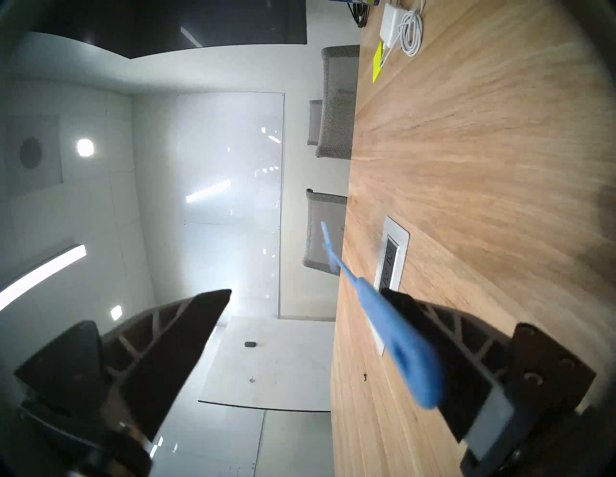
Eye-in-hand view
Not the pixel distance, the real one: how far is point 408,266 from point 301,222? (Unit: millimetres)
That's roughly 2492 mm.
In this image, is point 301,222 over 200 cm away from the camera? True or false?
true
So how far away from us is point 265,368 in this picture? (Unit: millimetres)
About 2346 mm from the camera.
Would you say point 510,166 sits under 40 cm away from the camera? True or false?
true
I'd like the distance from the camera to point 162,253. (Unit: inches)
119.6 in, roughly.
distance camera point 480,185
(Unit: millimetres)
Estimated at 196 mm.
